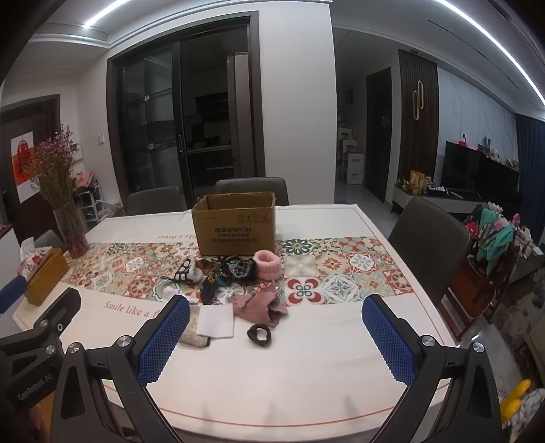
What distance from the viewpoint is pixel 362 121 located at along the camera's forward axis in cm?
324.5

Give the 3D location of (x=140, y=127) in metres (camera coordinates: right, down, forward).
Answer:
(-1.307, -1.042, 1.529)

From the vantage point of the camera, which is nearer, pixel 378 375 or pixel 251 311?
pixel 378 375

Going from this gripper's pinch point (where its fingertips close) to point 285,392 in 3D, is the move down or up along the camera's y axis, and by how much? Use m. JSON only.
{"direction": "down", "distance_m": 0.222}

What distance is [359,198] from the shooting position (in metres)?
3.071

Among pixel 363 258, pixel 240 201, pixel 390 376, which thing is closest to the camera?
pixel 390 376

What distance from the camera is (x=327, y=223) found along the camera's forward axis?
2.572ft

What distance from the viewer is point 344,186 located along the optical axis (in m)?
3.567

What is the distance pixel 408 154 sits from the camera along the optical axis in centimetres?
220.1

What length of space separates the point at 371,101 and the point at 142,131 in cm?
340.5

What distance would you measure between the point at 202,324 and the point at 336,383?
28.1 cm

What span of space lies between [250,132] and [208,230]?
4.542ft

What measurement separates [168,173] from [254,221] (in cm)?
167.1

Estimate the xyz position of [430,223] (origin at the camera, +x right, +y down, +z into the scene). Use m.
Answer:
(0.550, -0.041, 0.601)

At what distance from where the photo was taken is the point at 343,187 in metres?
3.569

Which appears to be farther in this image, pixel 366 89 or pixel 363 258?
pixel 366 89

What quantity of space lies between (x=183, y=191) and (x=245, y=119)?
886 millimetres

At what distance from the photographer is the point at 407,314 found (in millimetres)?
387

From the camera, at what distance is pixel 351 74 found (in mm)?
2970

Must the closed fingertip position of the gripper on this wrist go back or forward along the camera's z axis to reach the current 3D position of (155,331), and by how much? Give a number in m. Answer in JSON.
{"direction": "back", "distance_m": 0.056}

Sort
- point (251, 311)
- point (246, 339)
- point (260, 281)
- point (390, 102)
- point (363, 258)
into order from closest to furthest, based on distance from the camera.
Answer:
point (246, 339)
point (251, 311)
point (260, 281)
point (363, 258)
point (390, 102)

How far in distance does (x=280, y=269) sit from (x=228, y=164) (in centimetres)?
337.1

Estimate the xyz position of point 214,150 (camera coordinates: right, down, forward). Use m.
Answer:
(-1.077, -1.476, 3.374)

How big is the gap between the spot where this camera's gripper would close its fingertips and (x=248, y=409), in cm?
27.2

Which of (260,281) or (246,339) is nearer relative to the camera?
(246,339)

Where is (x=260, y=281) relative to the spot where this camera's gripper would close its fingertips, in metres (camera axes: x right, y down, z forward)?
(-0.040, 0.081, 0.394)

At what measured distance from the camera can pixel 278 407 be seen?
0.250m
